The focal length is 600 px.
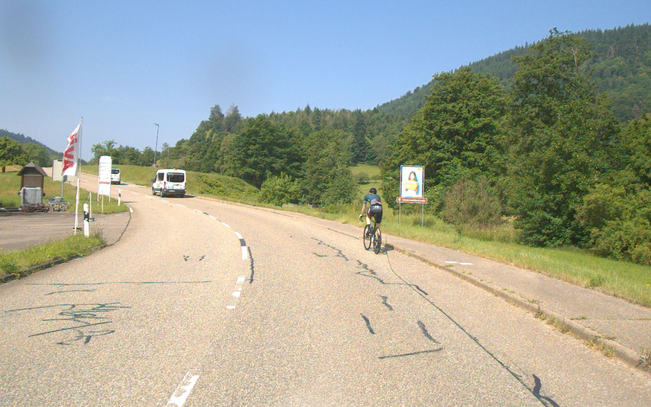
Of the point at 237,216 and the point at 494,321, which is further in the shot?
the point at 237,216

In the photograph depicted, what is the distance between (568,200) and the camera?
45.3 m

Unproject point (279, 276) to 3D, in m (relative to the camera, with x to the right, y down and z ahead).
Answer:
(-0.87, 1.33, 11.38)

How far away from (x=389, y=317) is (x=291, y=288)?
2.79 meters

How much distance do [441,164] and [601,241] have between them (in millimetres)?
35777

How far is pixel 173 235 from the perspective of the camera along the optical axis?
21815 mm

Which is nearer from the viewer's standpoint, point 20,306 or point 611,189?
point 20,306

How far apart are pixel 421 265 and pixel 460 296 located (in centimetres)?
390

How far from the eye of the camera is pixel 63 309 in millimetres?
8147

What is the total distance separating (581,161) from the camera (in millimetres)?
44142

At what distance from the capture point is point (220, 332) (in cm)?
686

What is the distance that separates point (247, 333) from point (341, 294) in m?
2.84

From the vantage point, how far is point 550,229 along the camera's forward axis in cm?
4610

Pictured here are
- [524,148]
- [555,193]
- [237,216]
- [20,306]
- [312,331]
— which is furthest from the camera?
[524,148]

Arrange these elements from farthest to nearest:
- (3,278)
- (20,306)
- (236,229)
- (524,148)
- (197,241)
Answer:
(524,148), (236,229), (197,241), (3,278), (20,306)

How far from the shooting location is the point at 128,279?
11021mm

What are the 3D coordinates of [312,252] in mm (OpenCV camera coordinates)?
(-348, 1246, 16119)

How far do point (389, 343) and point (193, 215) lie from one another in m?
30.3

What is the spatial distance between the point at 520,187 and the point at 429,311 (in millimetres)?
43897

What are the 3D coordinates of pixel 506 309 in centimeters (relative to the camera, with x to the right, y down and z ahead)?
(249, 140, 821)

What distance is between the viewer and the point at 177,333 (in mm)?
6758

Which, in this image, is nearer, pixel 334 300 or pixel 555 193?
pixel 334 300

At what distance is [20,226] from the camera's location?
82.2 ft
